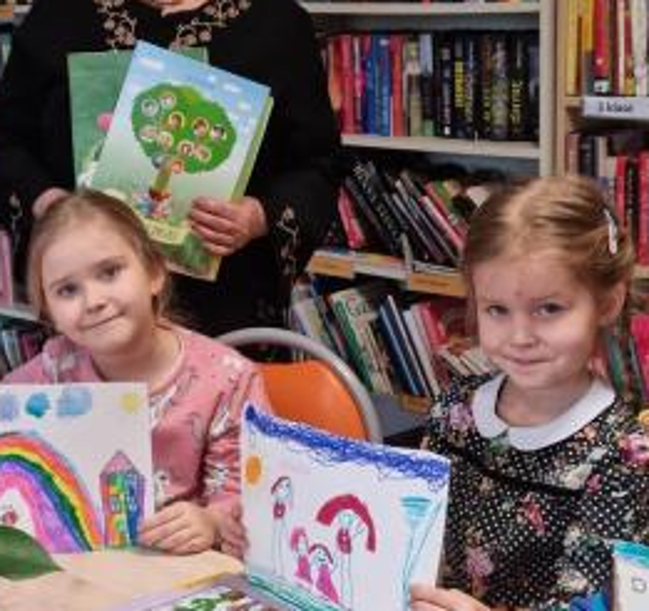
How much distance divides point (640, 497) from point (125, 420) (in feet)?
1.87

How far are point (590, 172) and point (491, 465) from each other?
1.75 meters

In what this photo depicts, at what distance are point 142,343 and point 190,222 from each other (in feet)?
1.07

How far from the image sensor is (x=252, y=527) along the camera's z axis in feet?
5.12

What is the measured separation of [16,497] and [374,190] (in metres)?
2.20

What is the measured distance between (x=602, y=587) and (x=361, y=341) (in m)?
2.30

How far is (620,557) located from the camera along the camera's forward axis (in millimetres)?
1154

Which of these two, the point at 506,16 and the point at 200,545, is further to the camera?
the point at 506,16

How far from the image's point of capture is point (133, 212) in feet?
7.07

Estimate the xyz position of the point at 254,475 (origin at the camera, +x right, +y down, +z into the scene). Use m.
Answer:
(-0.07, 0.18, 1.54)

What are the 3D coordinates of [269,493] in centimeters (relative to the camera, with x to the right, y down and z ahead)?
(-6, 19, 153)

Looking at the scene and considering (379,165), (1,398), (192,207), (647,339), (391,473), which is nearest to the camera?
(391,473)

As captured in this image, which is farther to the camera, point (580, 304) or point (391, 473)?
point (580, 304)

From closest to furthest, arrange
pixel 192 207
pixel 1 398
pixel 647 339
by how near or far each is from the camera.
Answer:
pixel 1 398 < pixel 192 207 < pixel 647 339

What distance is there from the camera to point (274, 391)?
2.12 meters

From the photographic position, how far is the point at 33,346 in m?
4.72

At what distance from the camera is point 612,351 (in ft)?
11.0

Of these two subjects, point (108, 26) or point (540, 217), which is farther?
point (108, 26)

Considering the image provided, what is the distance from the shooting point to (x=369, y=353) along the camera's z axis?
3.85 meters

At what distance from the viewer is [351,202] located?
3825 mm

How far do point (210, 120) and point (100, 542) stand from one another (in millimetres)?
763

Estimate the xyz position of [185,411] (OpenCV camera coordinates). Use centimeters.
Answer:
(-18, 14, 195)

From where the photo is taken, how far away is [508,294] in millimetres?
1714
